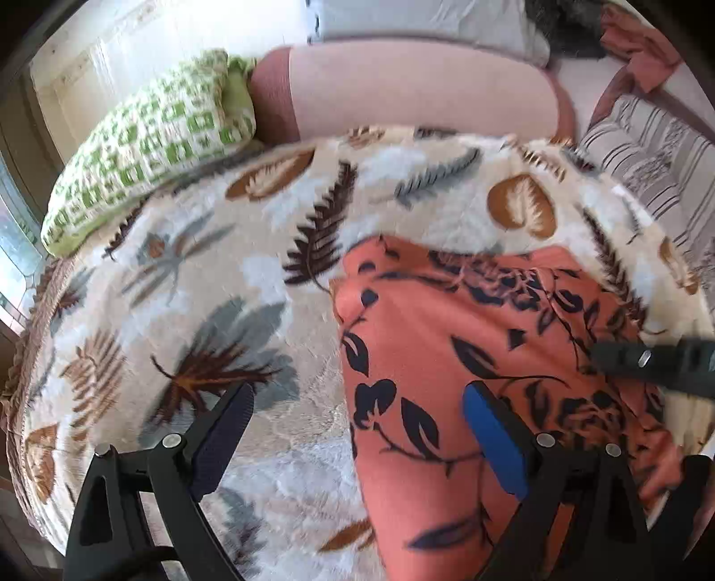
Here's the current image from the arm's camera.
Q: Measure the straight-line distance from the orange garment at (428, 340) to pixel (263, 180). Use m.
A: 0.348
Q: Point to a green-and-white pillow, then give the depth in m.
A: (148, 148), 0.300 m
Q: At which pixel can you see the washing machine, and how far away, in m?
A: Washing machine not visible
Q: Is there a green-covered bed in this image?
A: Nope
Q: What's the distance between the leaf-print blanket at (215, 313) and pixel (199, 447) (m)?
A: 0.194
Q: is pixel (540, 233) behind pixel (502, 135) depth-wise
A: Nope
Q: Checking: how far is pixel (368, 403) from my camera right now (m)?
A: 0.135
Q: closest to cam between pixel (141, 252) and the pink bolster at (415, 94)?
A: pixel (141, 252)
